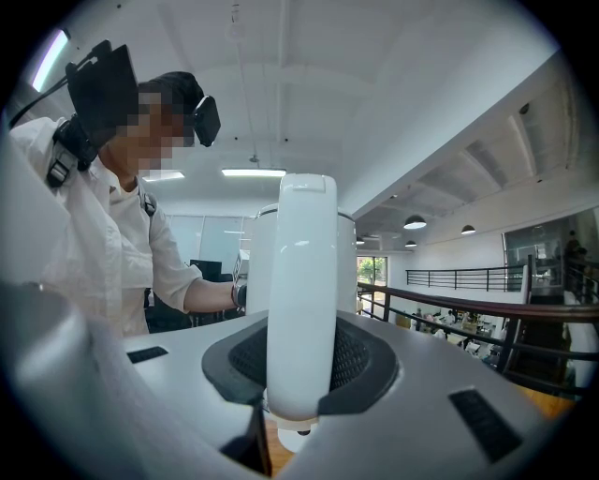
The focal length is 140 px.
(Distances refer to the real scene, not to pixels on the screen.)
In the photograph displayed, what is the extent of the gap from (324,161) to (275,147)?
1.184 meters

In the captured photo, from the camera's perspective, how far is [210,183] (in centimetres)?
370.7

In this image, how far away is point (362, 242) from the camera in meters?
5.682

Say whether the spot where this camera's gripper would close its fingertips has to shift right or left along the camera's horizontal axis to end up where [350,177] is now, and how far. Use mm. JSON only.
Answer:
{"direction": "right", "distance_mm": 996}

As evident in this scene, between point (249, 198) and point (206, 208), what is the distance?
127.9cm

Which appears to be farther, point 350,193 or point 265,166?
point 265,166

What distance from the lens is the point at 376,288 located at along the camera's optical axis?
65.71 inches

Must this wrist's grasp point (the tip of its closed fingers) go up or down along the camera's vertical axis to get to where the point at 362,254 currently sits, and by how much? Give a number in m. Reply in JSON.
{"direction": "down", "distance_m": 0.620}

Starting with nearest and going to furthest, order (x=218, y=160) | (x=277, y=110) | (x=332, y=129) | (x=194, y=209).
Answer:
(x=277, y=110) < (x=332, y=129) < (x=218, y=160) < (x=194, y=209)

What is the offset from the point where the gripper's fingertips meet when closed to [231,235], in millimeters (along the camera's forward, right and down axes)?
(3331, -1744, -153)

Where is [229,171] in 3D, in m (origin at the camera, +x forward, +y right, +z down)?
(2.337, -1.304, -1.275)

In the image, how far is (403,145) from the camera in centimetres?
115.6

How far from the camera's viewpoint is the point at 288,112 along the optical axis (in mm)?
2017

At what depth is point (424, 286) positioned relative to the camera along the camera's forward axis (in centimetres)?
553.1

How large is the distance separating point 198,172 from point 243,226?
6.874ft

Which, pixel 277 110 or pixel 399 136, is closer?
pixel 399 136

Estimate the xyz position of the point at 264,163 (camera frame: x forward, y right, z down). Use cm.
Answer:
(323.3, -88.3, -189.1)

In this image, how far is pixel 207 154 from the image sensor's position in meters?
2.776

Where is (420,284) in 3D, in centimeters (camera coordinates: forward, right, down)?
(577.6, 614.4, 228.2)

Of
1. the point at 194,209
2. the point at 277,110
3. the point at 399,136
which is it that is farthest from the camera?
the point at 194,209

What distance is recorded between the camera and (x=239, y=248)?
3395 millimetres

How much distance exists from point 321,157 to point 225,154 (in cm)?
229.5

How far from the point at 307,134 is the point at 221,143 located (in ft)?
6.241

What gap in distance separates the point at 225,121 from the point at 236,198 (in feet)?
6.449

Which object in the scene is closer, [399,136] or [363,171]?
[399,136]

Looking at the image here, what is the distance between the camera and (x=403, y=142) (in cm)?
115.3

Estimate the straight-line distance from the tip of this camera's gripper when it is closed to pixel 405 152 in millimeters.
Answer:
1797
